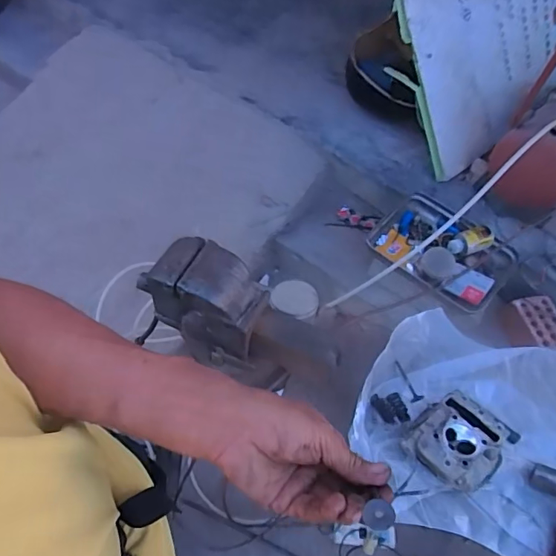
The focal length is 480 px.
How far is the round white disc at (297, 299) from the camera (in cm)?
85.5
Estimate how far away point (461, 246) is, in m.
1.295
